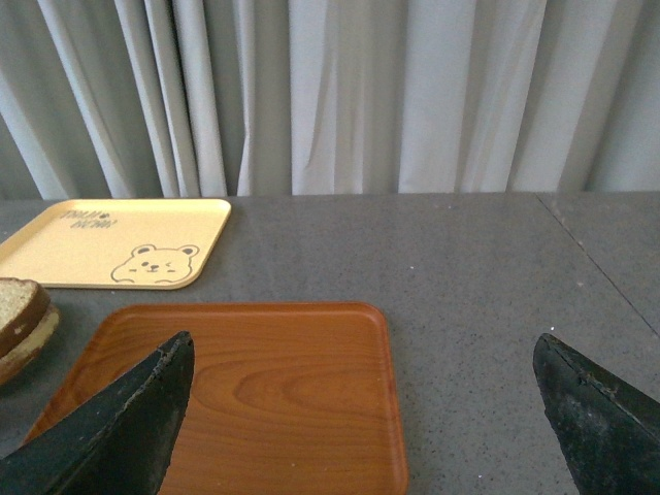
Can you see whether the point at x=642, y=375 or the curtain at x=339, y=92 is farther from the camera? the curtain at x=339, y=92
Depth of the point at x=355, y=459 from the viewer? around 32.2 cm
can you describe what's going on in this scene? a dark speckled table holds a brown wooden-looking board or tray, with a pale yellow board with a bear face behind it and what looks like a sandwich at the left edge. two black gripper fingers reach in from the lower left and right, and a pale curtain hangs behind the table.
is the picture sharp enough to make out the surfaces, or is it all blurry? it's fairly sharp, with the speckles on the dark tabletop easy to see.
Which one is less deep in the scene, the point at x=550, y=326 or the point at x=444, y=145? the point at x=550, y=326
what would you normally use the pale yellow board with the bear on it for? cutting or preparing food
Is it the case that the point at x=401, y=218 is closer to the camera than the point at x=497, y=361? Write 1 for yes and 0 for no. 0
